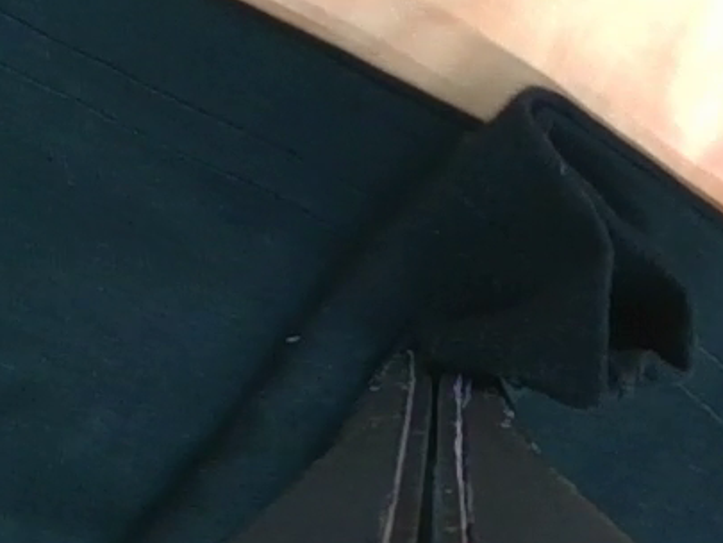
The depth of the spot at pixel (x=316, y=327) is 168 mm.
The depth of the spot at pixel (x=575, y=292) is 147 mm.
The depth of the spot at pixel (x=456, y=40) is 148 mm.
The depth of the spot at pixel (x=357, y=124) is 154 mm.
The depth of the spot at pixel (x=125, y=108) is 155 mm.
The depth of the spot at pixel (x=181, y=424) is 181 mm.
